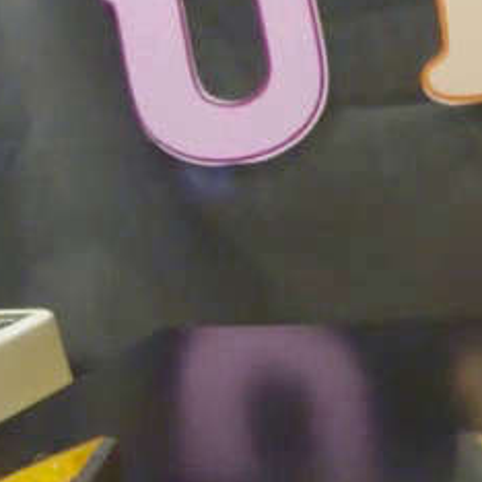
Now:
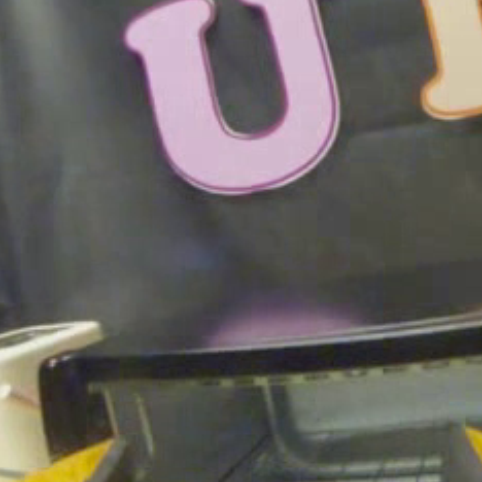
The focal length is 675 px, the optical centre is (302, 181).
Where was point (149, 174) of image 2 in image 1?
[119, 135]
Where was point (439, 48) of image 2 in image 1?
[447, 19]
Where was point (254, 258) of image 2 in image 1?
[230, 238]
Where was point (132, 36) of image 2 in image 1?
out of view
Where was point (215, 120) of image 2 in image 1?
[191, 82]
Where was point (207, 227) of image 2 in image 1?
[180, 198]
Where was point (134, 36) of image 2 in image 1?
out of view
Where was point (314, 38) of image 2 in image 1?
out of view
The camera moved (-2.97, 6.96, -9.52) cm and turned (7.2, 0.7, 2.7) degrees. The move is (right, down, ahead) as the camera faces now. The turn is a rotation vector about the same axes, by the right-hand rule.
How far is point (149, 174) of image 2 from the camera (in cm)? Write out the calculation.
In image 1: (119, 135)
Lens distortion: too large to triangulate
Estimated depth ≈ 92.3 cm
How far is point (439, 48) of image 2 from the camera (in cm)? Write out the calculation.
In image 1: (447, 19)
Lens distortion: too large to triangulate
Estimated depth ≈ 77.4 cm
